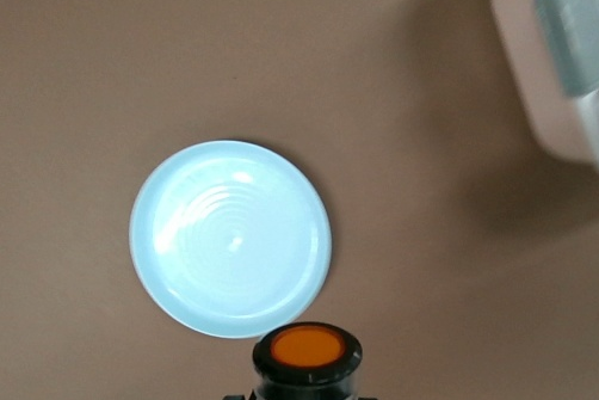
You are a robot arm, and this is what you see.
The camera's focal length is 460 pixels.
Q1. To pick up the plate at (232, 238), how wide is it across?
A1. 0.188 m

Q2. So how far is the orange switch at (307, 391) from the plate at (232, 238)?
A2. 0.322 m

